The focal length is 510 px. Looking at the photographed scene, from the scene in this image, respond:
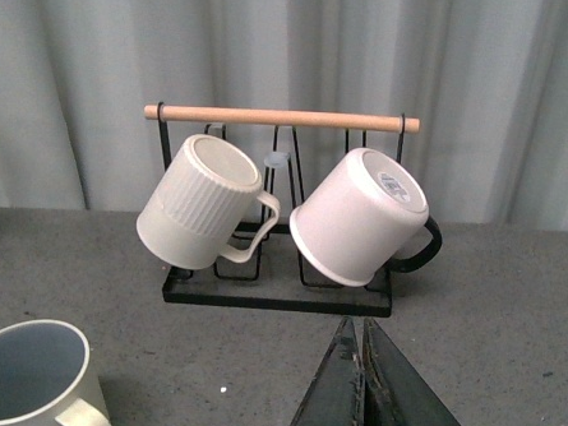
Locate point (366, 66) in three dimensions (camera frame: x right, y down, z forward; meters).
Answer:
(0.094, -0.165, 0.570)

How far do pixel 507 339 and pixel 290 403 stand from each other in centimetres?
21.6

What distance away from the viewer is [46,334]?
1.149 feet

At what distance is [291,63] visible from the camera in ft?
1.816

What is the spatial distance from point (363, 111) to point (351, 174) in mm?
212

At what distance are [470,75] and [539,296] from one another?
0.842 ft

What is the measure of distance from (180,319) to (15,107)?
31.5 cm

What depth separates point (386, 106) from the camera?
1.885ft

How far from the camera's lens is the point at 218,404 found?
1.342ft

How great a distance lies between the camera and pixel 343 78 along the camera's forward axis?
1.968ft

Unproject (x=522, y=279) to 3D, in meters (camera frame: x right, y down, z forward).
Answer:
(0.262, 0.073, 0.545)

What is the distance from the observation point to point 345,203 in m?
0.408

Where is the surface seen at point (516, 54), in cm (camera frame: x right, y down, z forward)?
(24.8, -17.0, 53.1)

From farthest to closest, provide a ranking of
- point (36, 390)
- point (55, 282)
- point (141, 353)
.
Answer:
point (55, 282) > point (141, 353) > point (36, 390)

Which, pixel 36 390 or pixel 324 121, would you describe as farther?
pixel 324 121

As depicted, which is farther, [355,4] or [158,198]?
[355,4]

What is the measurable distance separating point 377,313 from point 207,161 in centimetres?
22.0

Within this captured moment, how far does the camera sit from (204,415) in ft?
1.315

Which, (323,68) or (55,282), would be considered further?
(323,68)

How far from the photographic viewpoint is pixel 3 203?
0.673 meters

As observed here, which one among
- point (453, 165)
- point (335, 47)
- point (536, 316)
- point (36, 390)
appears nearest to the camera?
point (36, 390)

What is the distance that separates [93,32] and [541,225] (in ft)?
1.959

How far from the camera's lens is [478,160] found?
61.4 cm
